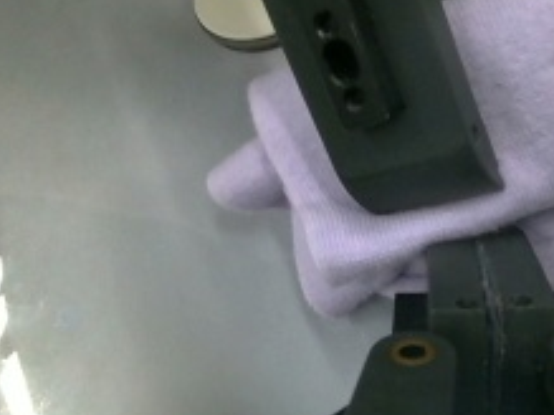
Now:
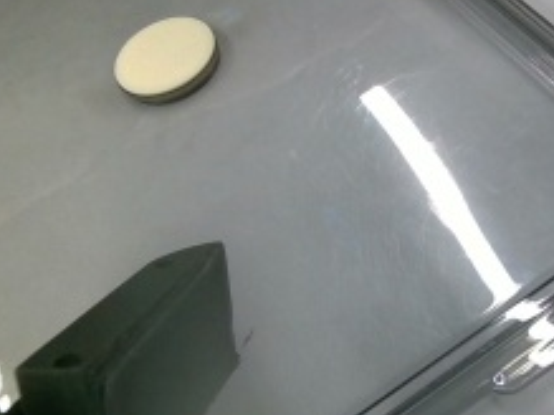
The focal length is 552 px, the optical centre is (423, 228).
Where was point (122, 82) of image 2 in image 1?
[203, 22]
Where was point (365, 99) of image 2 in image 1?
hidden
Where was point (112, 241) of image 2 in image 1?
[188, 215]
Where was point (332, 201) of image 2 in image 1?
hidden
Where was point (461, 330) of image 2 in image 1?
out of view
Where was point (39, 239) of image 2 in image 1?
[97, 199]
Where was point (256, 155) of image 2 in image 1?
hidden
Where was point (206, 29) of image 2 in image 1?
out of view
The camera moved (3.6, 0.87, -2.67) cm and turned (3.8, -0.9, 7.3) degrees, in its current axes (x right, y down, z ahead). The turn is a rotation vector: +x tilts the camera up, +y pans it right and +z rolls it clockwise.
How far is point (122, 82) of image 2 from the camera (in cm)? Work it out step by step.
Match in image 1: (203, 22)
Lens distortion: small
With the camera's turn undone = (203, 22) rotated by (-3.8, 0.9, -7.3) degrees = (196, 92)
Disparity in x = 196 - 122 = 74 px
Pixels from centre = 196 - 423 = -227 px
Depth = (focal length * move right - pixels from centre * move ahead) / disparity = (552 * 3.6 - (-227) * (-2.67)) / 74 = (1987.2 - 606.09) / 74 = 1381.11 / 74 = 18.7 cm
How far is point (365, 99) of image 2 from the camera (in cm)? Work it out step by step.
Match in image 1: hidden, so can't triangulate
Depth by eye ~ 16.6 cm
